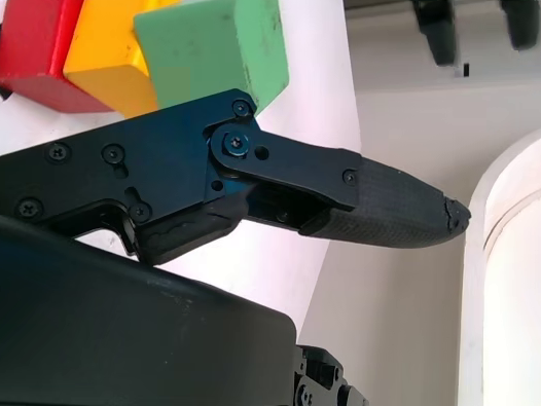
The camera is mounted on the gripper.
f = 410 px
The surface at (473, 122) is how far from the camera (centimetres)?
Answer: 130.2cm
Give me the depth of the surface at (337, 8). Measure in centimetres.
Answer: 74.3cm
From the camera, how far is the surface at (373, 127) (centimetres)?
Answer: 140.0cm
I'm trying to figure out if the surface at (340, 258) or the surface at (490, 124) is closer to the camera. Which?
Answer: The surface at (340, 258)
What is the depth value of the surface at (75, 36) (centimetres)?
Answer: 20.0cm
